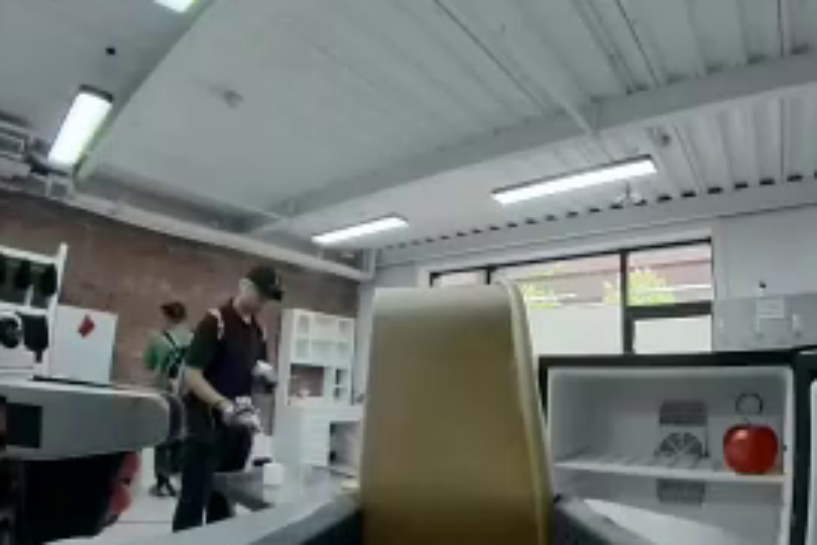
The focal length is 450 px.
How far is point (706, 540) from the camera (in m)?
0.07
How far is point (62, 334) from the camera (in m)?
3.00
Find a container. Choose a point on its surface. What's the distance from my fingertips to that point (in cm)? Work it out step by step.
Where the fingertips would meet: at (432, 484), depth ≈ 10.7 cm
Container: at (452, 449), depth ≈ 10.0 cm
Forward = object depth − fingertip depth = 10.0 − 10.7 = -0.7 cm
Right of the fingertips ≈ 0.5 cm
Down from the fingertips ≈ -1.2 cm
Total distance = √(forward² + right² + down²) = √((-0.7)² + 0.5² + (-1.2)²) = 1.5 cm
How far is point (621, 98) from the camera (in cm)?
266.2
